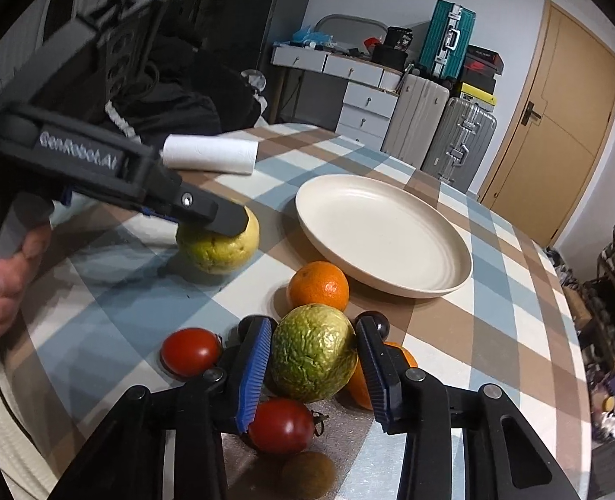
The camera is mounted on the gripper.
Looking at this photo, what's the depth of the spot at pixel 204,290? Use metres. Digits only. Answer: 0.191
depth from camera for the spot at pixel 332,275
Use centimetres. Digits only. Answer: 17.0
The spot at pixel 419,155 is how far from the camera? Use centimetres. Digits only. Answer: 167.7
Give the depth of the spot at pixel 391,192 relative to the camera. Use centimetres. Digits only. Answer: 35.2
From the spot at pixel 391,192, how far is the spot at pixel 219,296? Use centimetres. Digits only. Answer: 27.1
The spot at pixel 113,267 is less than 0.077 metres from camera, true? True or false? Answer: False
